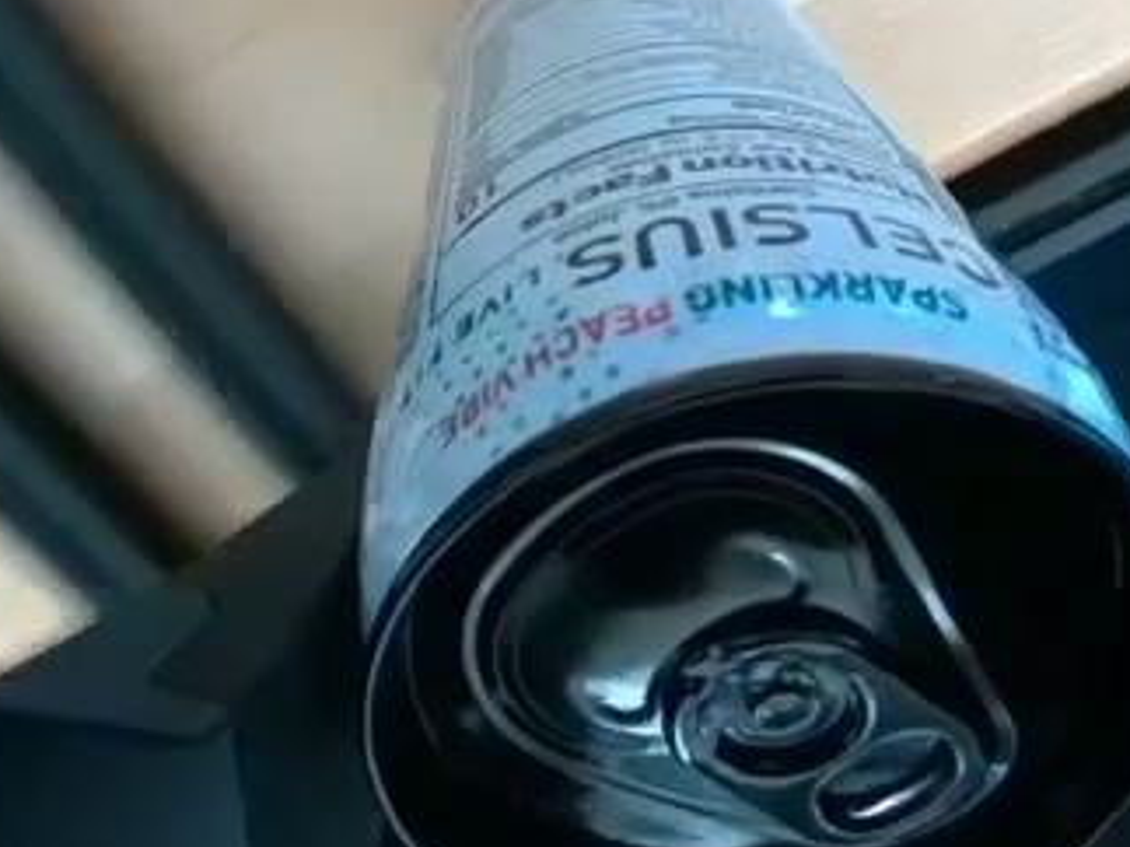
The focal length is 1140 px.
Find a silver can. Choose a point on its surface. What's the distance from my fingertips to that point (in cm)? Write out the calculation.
Where the fingertips would meet: at (679, 476), depth ≈ 11.0 cm
Silver can: at (785, 610), depth ≈ 7.0 cm
Ahead = object depth - fingertip depth = 7.0 - 11.0 = -4.0 cm
Right of the fingertips ≈ 0.3 cm
Down from the fingertips ≈ 0.1 cm
Straight-line distance = √(ahead² + right² + down²) = √((-4.0)² + 0.3² + 0.1²) = 4.0 cm
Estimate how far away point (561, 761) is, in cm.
7.5
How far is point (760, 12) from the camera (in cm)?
13.0
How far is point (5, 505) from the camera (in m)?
0.248
